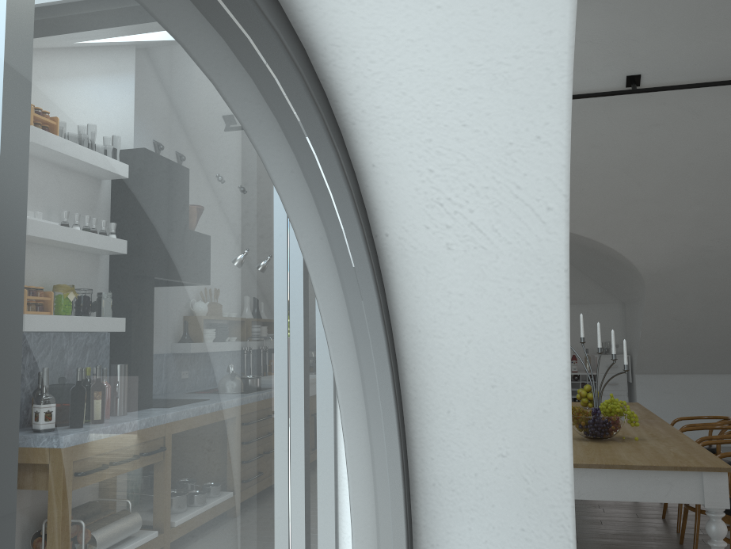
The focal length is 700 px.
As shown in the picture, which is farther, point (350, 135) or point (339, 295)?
point (339, 295)

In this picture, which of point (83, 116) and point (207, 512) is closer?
point (207, 512)

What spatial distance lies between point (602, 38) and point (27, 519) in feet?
108

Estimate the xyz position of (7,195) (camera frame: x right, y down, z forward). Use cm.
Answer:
(-814, -180, 1587)

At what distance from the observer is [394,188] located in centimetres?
89

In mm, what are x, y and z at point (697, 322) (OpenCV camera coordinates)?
(3939, 572, 8375)

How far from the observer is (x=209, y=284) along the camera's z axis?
3251 centimetres

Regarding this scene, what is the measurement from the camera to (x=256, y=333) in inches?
1243

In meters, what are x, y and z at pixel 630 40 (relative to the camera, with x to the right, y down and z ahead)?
(2.19, -1.93, 5.79)

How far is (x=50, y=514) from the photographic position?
30974 millimetres

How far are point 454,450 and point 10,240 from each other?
669 inches

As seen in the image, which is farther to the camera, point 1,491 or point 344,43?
point 1,491

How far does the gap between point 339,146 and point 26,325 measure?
35.6 m

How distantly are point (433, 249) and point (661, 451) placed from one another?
11.5ft

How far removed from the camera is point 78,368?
32.7 metres

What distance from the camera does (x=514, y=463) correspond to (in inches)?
43.9

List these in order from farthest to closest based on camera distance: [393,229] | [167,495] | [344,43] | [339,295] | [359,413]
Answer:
[167,495] > [339,295] > [359,413] > [393,229] > [344,43]

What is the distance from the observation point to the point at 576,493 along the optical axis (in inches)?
144

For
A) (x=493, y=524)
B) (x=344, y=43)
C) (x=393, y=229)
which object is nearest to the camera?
(x=344, y=43)

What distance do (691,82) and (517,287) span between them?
5894 millimetres

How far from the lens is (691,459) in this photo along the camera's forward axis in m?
3.68

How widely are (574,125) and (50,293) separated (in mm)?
31452

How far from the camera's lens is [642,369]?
9215mm
